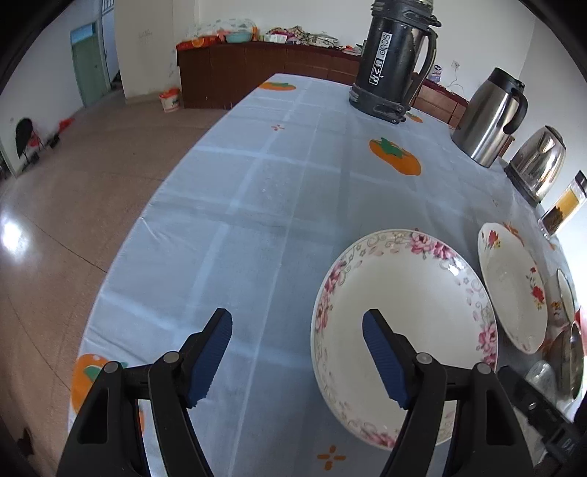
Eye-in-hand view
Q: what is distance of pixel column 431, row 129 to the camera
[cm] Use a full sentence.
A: The camera sees pixel column 431, row 129 at a depth of 41.2 cm.
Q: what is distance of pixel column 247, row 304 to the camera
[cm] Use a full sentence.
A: The camera sees pixel column 247, row 304 at a depth of 16.1 cm.
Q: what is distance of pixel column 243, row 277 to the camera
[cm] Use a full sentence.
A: The camera sees pixel column 243, row 277 at a depth of 17.2 cm.
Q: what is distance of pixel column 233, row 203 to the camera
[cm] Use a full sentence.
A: The camera sees pixel column 233, row 203 at a depth of 21.1 cm.
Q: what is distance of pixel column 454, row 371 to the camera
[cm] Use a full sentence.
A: The camera sees pixel column 454, row 371 at a depth of 6.2 cm.
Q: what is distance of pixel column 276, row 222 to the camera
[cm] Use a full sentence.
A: The camera sees pixel column 276, row 222 at a depth of 20.4 cm.
